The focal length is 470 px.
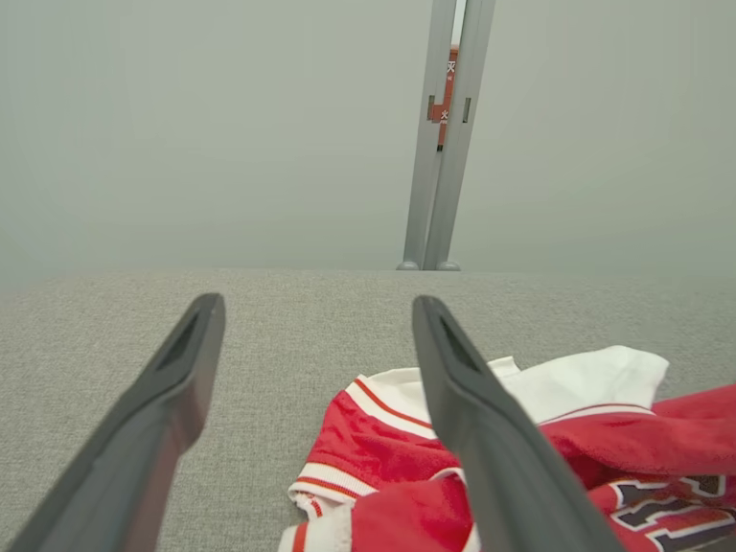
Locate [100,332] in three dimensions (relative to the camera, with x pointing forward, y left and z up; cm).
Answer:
(33.8, 20.8, -4.4)

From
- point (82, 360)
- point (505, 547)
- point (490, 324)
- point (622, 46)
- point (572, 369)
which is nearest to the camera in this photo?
point (505, 547)

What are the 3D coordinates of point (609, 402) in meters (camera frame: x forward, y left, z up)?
(0.236, -0.113, -0.060)

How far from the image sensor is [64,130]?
0.63 m

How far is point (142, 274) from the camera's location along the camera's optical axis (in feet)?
1.43

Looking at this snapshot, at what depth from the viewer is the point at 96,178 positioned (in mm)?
669

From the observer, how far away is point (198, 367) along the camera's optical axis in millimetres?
81

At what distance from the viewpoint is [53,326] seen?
34.5 centimetres

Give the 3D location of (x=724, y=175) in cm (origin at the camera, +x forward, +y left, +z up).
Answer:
(80.4, -55.7, 15.8)

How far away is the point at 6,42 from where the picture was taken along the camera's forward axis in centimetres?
56.8

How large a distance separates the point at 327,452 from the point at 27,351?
244mm

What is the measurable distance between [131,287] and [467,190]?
21.01 inches

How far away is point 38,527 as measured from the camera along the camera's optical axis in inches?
2.01

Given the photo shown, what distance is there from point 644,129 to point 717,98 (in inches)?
4.27

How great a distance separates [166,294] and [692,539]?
37.7 cm

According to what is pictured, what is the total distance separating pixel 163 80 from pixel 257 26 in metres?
0.15

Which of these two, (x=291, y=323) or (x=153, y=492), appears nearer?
(x=153, y=492)

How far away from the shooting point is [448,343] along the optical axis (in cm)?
9.2

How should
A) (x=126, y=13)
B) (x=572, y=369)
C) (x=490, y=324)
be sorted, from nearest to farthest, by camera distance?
(x=572, y=369) < (x=490, y=324) < (x=126, y=13)

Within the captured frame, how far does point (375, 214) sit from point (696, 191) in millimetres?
512

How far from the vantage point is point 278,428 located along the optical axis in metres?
0.26

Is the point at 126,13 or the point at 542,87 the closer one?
the point at 126,13

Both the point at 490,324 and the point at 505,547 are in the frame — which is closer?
the point at 505,547
